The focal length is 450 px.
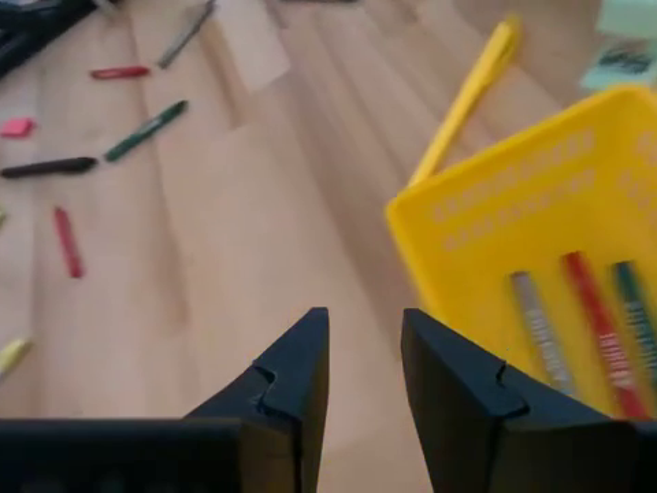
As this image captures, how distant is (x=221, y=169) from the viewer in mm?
331

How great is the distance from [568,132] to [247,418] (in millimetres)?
178

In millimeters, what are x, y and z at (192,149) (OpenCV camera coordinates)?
(-108, -76, 353)

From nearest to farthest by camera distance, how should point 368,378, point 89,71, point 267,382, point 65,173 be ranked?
point 267,382 → point 368,378 → point 65,173 → point 89,71

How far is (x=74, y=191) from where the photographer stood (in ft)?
1.296

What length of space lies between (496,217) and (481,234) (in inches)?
0.44

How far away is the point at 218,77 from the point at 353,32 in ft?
0.404

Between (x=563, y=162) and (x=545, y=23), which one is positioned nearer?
(x=563, y=162)

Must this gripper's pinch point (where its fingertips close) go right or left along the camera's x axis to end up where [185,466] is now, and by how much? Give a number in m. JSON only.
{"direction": "left", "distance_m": 0.022}

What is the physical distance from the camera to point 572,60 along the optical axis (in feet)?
0.829

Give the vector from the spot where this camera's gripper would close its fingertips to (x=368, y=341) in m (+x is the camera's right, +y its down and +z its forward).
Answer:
(0.010, 0.030, 0.121)

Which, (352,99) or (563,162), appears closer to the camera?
(563,162)

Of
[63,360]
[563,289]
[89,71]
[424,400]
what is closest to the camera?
[424,400]

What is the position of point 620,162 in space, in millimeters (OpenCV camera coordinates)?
(124, -36, 187)

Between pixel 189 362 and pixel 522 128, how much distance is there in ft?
0.772

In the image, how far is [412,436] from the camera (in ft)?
0.665

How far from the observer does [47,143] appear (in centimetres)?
45.1

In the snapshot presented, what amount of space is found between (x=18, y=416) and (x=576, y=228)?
380 mm

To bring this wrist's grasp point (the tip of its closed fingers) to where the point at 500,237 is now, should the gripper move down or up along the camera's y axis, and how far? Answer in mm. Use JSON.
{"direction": "up", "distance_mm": 24}

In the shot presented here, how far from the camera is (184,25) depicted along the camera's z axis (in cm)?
44.4

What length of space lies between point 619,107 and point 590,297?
0.259 ft

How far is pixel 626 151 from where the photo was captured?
182mm

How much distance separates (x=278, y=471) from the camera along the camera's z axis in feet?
0.147

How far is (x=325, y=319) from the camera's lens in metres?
0.098

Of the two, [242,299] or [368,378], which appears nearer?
[368,378]

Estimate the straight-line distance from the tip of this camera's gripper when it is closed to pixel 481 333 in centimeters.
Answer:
11.7

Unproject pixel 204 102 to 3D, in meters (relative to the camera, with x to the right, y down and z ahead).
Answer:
(-0.104, -0.121, 0.374)
